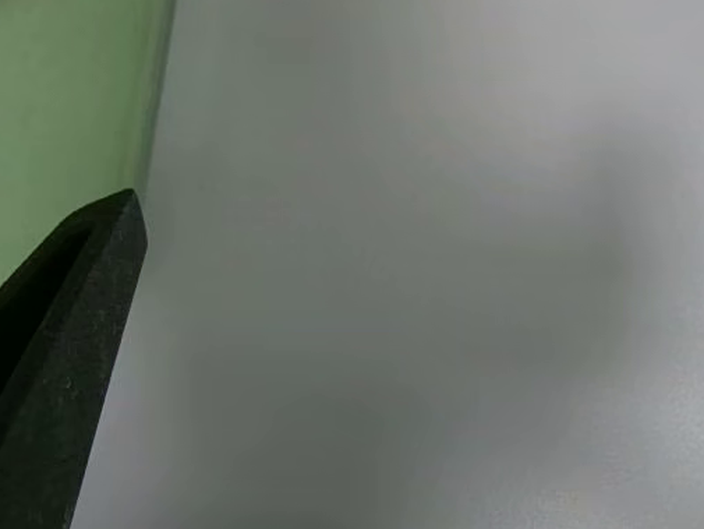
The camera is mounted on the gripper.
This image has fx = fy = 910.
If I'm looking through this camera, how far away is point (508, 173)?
21.0 centimetres
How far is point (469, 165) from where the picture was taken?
21.1 centimetres
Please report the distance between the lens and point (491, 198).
21.0 centimetres
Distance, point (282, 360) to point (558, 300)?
6.5 centimetres
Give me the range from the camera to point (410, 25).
21.6 centimetres
